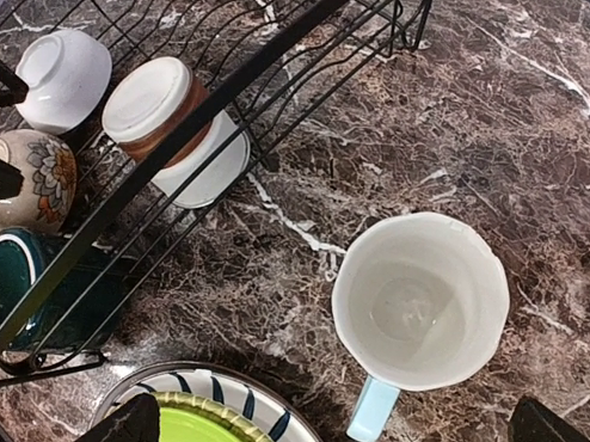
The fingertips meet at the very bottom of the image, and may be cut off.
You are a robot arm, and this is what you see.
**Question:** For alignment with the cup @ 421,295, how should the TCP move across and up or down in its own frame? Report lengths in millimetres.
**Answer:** 59 mm right and 81 mm down.

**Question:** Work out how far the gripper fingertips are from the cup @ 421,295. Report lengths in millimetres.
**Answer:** About 194 mm.

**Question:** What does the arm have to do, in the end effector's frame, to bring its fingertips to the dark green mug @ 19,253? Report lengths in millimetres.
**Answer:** 199 mm left, 21 mm down and 113 mm forward.

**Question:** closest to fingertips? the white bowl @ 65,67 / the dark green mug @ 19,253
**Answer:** The dark green mug.

